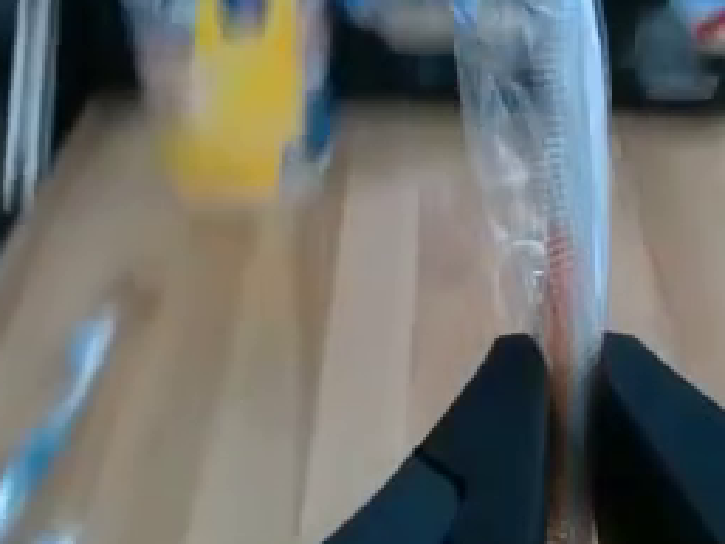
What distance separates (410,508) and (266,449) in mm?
372

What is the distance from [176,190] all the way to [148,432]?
179mm

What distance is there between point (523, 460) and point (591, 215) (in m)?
0.034

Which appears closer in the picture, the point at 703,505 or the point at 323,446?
the point at 703,505

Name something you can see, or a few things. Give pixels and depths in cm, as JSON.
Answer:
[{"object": "wrapped toothbrush", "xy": [514, 40], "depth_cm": 9.8}]

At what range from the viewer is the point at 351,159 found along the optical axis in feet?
1.968

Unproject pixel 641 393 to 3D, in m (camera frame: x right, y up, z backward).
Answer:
(0.027, -0.012, -0.086)

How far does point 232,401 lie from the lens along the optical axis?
0.453 metres

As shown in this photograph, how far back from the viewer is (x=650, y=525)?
0.076 metres

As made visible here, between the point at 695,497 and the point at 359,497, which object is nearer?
the point at 695,497

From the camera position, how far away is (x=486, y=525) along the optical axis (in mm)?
64

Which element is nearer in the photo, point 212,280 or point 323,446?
point 323,446

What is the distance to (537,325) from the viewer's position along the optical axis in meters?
0.099

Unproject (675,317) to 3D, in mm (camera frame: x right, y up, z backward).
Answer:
(170, -25, -483)

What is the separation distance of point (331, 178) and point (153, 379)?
18.1 centimetres

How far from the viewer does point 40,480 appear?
423 millimetres

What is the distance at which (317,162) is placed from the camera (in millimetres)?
565

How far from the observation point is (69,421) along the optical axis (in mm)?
448
